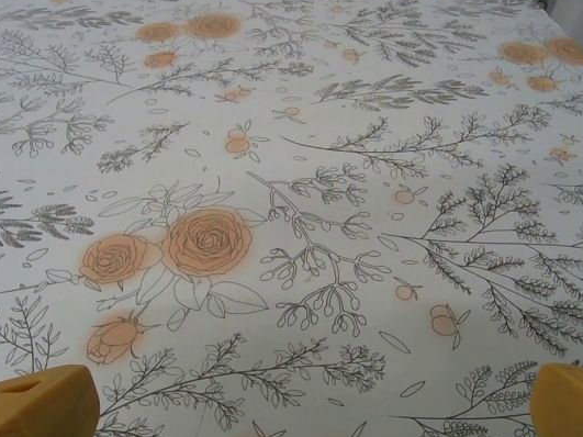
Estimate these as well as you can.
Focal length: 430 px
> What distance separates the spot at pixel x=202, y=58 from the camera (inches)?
Roughly 11.8 in.
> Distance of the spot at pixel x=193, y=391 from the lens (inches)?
Roughly 6.1 in.
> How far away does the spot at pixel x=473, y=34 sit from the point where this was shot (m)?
Roughly 0.317 m.
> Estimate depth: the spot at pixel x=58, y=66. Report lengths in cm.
Roughly 29.5 cm.
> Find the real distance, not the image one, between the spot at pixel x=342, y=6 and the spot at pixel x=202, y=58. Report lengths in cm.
Roughly 12.8 cm.
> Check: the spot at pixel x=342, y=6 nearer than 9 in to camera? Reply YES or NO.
NO.
